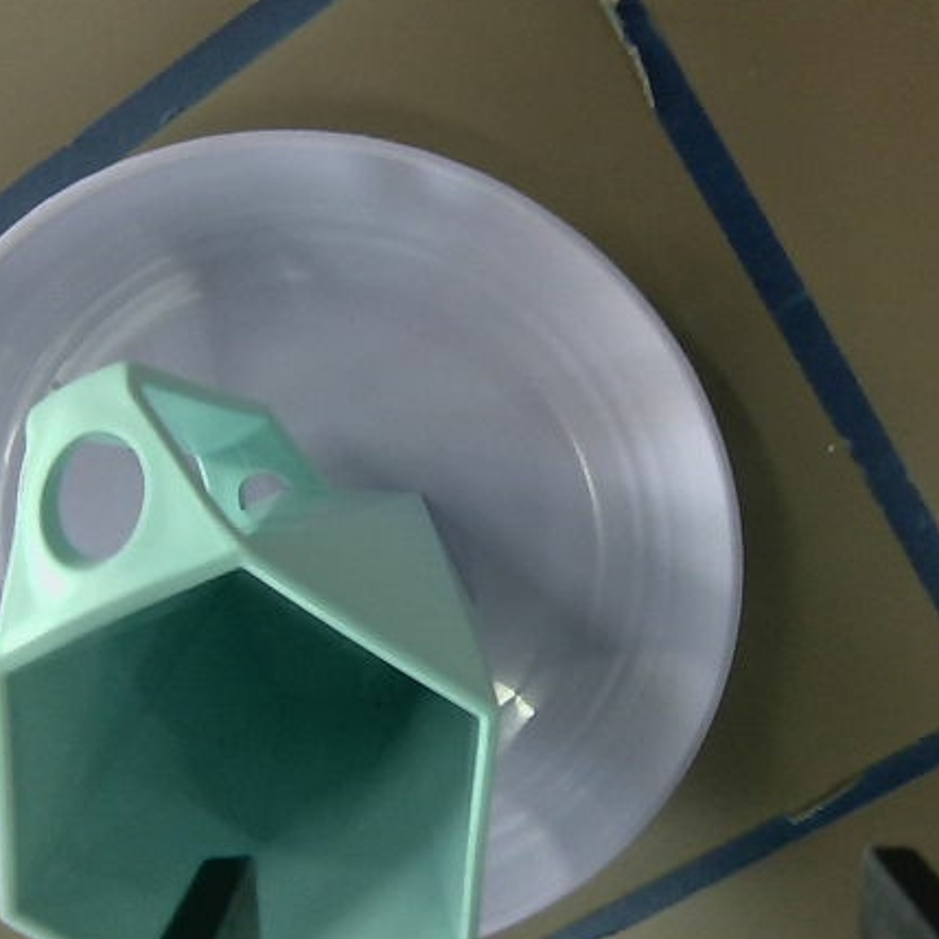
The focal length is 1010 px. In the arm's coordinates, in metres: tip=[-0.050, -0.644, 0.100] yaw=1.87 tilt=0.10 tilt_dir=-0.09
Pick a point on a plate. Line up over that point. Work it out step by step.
Plate: at (436, 335)
Where the gripper would land: (540, 661)
Gap right in the image ≈ -0.024 m
Gap up in the image ≈ 0.083 m
Image right, in the arm's axes = (cos(yaw), sin(yaw)) = (cos(1.87), sin(1.87)) = (-0.295, 0.956)
Image up, in the arm's axes = (-sin(yaw), cos(yaw)) = (-0.956, -0.295)
Move = gap right × image right + gap up × image up = -0.024 × (-0.295, 0.956) + 0.083 × (-0.956, -0.295) = (-0.072, -0.047) m
Goal = tip + move = (-0.050, -0.644) + (-0.072, -0.047) = (-0.122, -0.691) m
Length of the move = √((-0.072)² + (-0.047)²) = 0.086 m
Lined up already (within 0.02 m)? 0.086 ≥ 0.02, so no
